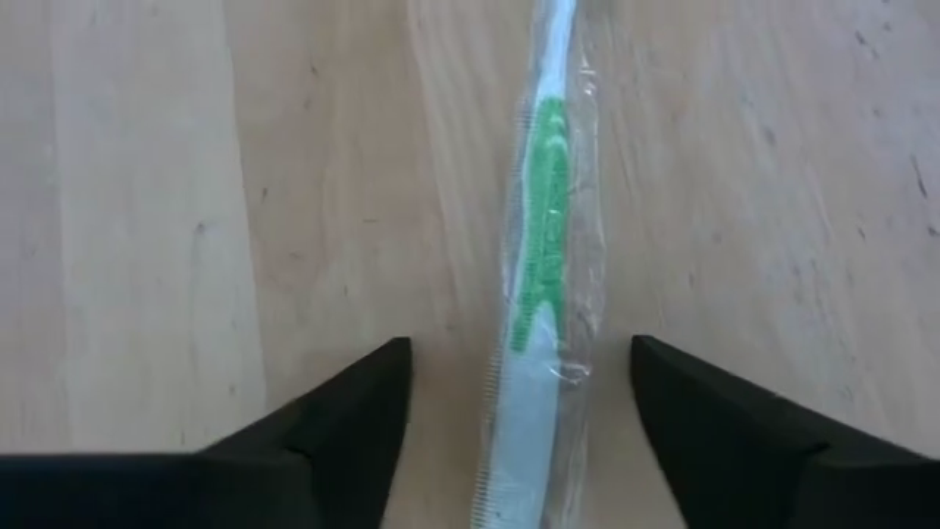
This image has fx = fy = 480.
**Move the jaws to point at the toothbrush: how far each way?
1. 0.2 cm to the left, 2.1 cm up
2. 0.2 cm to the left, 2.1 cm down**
2

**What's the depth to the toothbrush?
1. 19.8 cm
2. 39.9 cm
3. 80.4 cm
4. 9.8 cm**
4

